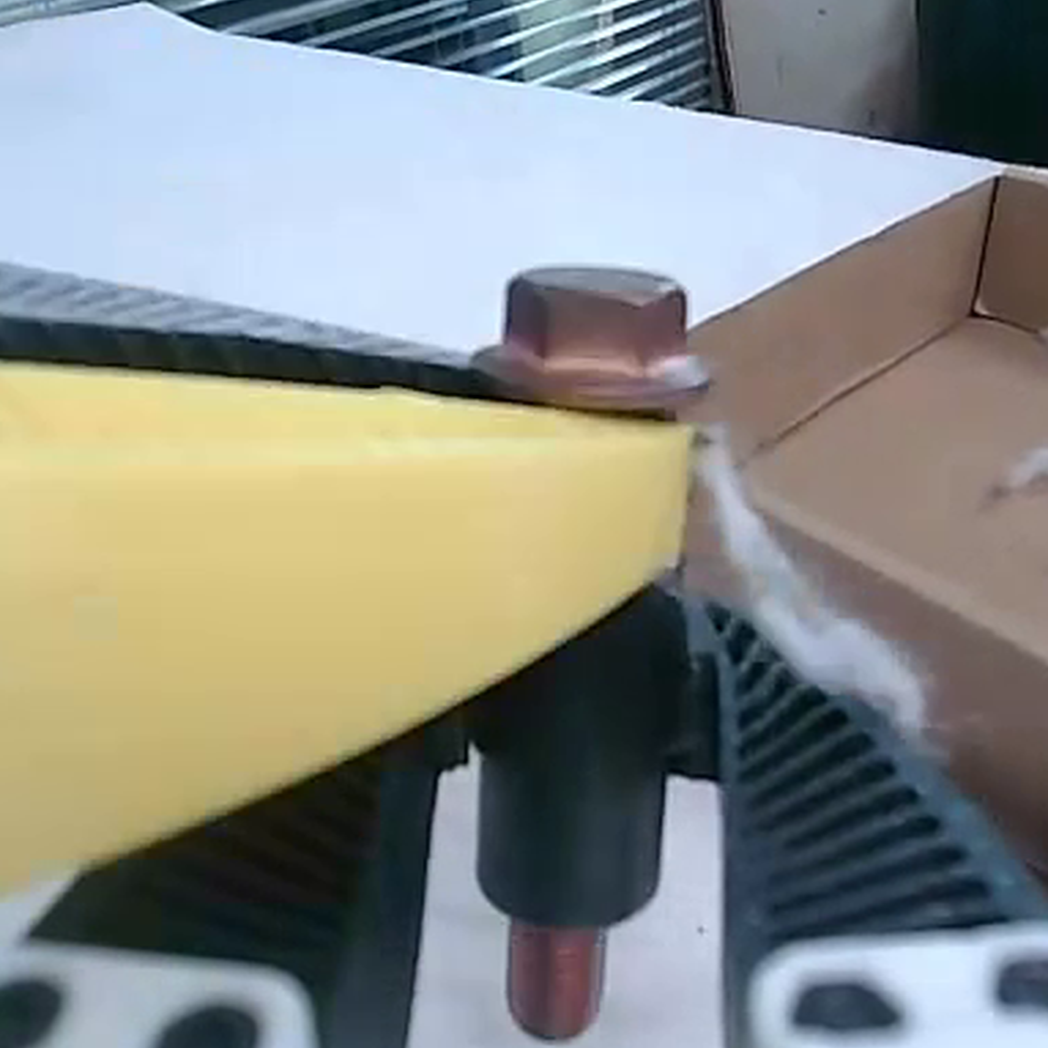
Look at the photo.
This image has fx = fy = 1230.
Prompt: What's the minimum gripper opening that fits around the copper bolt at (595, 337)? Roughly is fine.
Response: approx. 18 millimetres

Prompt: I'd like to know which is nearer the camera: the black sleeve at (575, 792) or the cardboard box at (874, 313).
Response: the black sleeve

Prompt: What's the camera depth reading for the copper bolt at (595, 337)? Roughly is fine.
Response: approx. 115 millimetres

